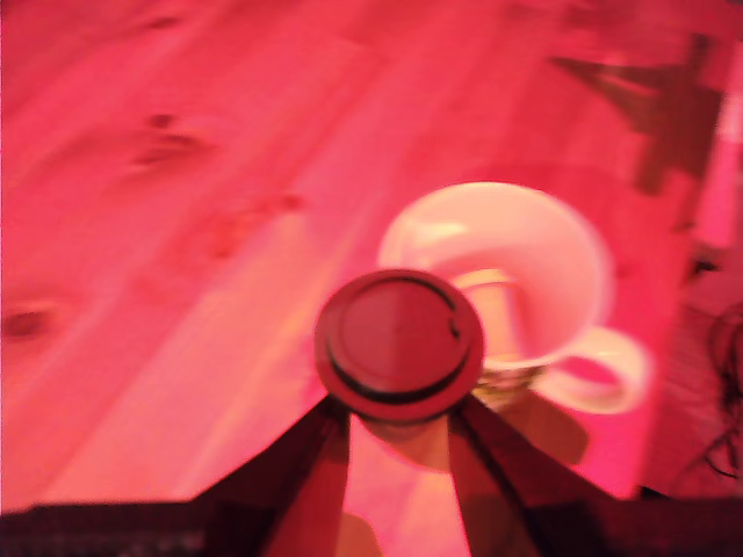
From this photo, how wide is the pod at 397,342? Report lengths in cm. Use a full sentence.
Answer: The pod at 397,342 measures 3.2 cm across.
